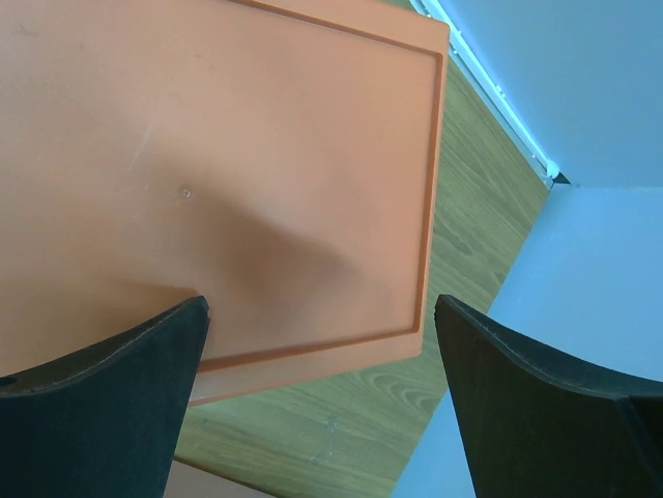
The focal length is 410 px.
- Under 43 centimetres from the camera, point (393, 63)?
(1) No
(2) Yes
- (2)
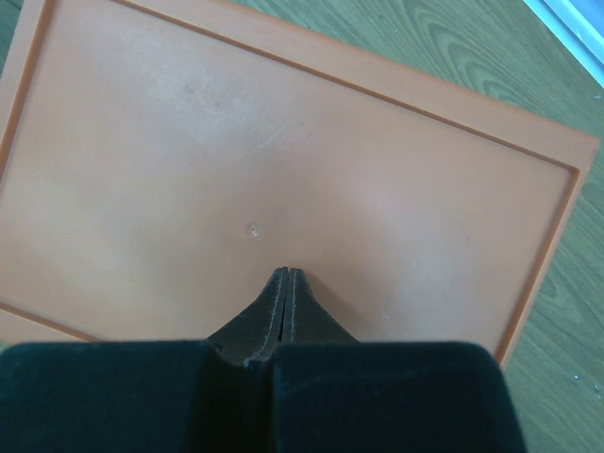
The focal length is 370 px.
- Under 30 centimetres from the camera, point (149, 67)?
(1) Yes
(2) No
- (1)
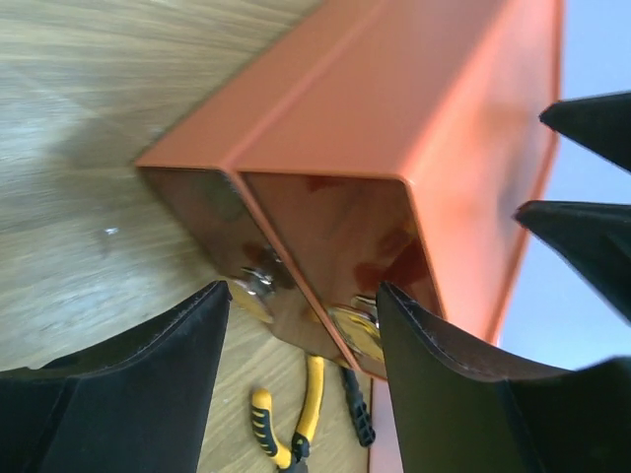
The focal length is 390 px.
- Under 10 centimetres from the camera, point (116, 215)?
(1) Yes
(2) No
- (2)
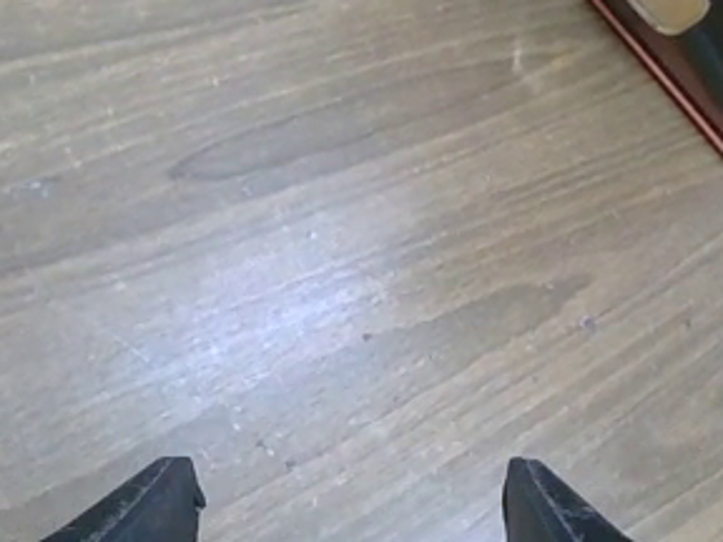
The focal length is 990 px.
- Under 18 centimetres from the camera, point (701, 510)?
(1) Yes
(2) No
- (2)
